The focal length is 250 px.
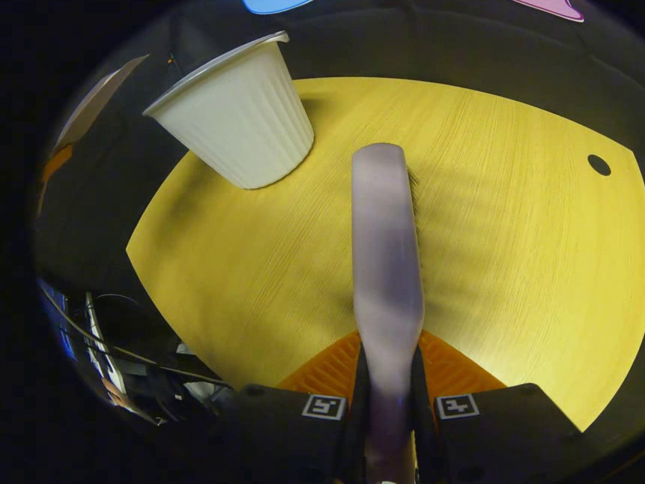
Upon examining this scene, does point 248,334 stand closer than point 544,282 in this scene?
No

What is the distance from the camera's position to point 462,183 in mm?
268

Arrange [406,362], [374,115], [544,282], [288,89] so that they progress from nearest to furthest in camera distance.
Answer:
[406,362] < [544,282] < [288,89] < [374,115]

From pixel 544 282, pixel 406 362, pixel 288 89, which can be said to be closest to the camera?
pixel 406 362

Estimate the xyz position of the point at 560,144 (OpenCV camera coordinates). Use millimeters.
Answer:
(380, -195, 217)

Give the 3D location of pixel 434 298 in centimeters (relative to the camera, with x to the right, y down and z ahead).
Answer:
(11.8, 7.1, 23.1)

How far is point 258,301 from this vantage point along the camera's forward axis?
31.6 cm

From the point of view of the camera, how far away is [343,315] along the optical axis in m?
0.27

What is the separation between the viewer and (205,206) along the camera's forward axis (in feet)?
1.48

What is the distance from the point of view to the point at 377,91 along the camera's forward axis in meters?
0.43

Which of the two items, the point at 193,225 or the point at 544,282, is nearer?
the point at 544,282

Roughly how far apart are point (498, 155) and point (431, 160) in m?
0.11

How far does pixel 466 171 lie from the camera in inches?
10.76

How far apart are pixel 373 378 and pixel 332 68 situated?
715 mm

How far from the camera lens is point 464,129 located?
0.991 feet

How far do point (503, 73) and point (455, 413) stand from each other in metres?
0.56

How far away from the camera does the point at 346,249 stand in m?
0.29

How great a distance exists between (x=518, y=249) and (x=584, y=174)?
0.707 ft

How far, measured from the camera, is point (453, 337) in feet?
0.67

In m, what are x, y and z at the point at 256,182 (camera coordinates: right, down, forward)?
(-0.114, -0.109, 0.380)

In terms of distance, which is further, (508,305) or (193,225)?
(193,225)

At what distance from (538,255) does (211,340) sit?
0.48 meters

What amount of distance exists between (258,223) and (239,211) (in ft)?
0.20
